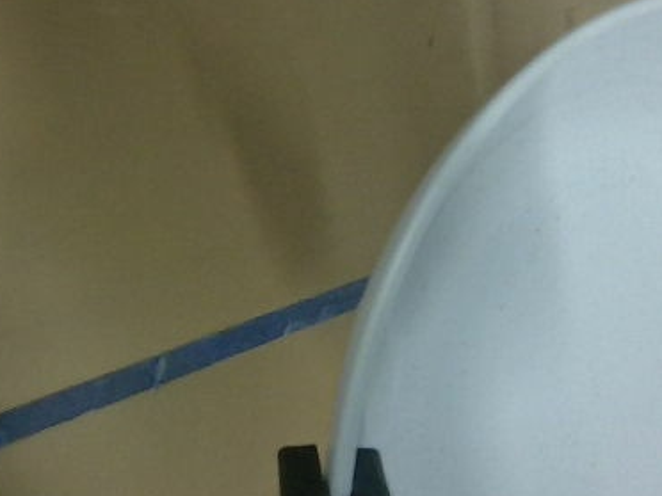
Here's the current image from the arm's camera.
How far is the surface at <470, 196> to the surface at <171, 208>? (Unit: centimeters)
10.6 centimetres

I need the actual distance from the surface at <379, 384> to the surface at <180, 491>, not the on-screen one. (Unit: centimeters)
12.6 centimetres

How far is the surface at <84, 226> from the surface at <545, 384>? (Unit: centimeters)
13.3 centimetres

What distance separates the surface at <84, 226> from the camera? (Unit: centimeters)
23.7 centimetres

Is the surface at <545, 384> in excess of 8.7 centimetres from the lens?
yes

